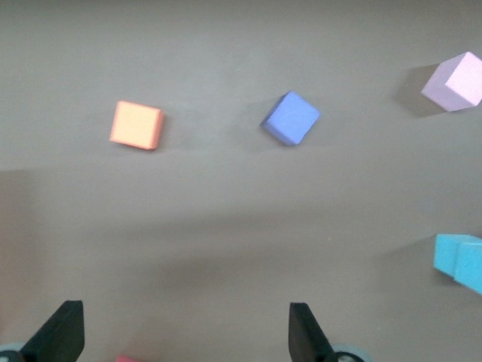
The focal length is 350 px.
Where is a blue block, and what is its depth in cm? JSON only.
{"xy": [291, 118], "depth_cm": 51.7}
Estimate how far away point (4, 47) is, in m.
0.56
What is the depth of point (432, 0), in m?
0.57
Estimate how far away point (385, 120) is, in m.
0.58
